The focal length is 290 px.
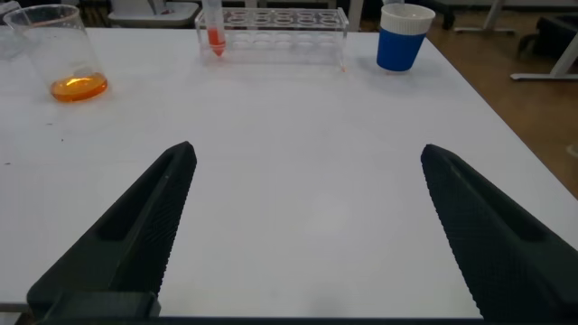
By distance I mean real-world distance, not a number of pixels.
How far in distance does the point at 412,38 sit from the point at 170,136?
37.1 cm

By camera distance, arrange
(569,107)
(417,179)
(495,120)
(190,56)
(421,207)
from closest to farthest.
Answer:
(421,207) → (417,179) → (495,120) → (190,56) → (569,107)

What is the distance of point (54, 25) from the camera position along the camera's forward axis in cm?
34.6

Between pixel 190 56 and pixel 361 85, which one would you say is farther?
pixel 190 56

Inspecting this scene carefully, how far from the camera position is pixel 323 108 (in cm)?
40.9

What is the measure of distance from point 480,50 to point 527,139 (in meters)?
1.23

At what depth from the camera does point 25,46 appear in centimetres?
35.5

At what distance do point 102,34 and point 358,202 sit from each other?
627 millimetres

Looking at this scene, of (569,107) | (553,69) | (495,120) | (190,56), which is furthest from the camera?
(553,69)

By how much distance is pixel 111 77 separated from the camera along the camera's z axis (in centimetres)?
47.0

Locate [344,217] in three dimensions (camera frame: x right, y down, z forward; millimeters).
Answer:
(55, 48, 276)

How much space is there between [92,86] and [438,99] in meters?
0.50

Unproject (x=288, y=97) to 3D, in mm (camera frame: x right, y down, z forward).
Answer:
(3, -101, 430)

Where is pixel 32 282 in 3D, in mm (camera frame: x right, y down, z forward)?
(-198, 91, 226)

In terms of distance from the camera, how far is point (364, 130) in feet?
1.22

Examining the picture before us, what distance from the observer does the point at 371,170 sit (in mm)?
321

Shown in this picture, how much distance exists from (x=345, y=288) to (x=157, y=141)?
269mm

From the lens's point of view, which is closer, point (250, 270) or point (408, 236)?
point (250, 270)

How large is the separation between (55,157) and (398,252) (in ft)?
1.24

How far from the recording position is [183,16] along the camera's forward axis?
201.6 cm

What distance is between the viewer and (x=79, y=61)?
0.39 metres

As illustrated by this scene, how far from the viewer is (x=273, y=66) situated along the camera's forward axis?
0.50 m

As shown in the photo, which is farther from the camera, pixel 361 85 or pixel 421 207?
pixel 361 85
